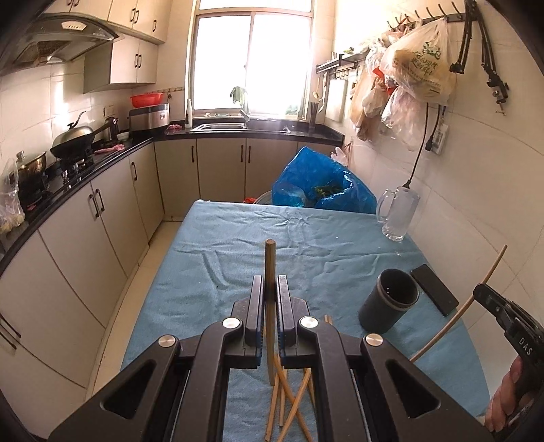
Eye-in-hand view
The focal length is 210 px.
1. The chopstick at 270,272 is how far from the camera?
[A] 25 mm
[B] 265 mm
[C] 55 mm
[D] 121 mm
D
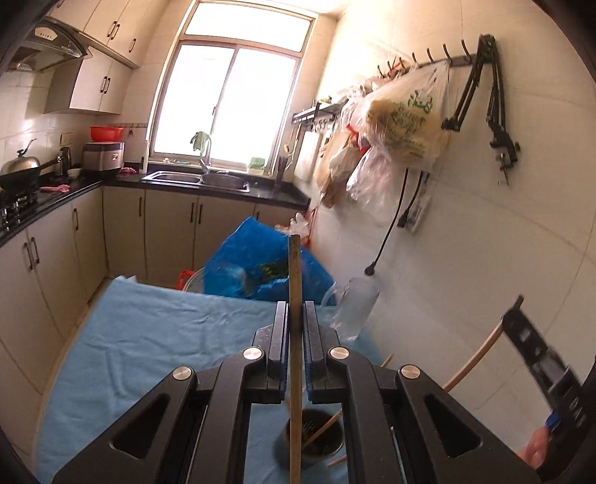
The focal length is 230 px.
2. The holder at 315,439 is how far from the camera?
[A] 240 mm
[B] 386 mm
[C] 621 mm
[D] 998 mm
A
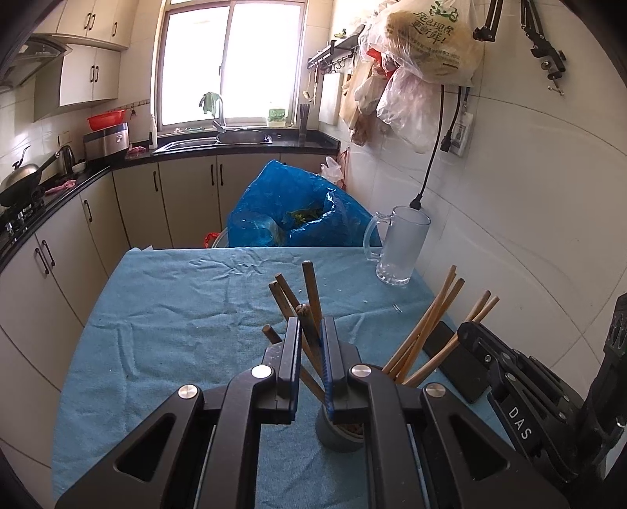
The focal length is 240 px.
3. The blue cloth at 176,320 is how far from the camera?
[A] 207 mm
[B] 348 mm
B
